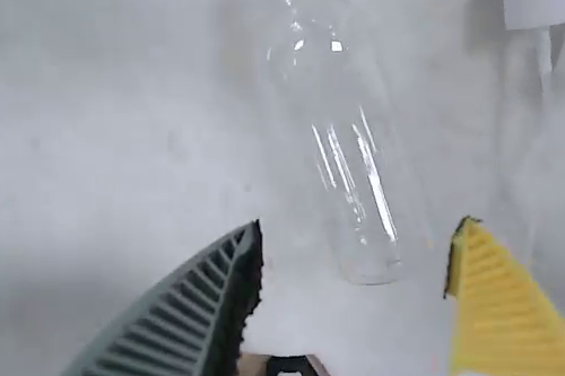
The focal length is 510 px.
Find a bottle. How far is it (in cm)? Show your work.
Pixel: (340, 129)
Opposite edges: (286, 25), (400, 274)
Apparent size = sqrt((400 - 286)**2 + (274 - 25)**2) = 274 px
Actual size ~ 11.5 cm
Distance from the camera = focal length * actual size / apparent size = 510 * 11.5 / 274 = 21.4 cm
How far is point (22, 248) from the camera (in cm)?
21.0
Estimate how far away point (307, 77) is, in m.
0.191
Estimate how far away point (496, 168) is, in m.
0.205
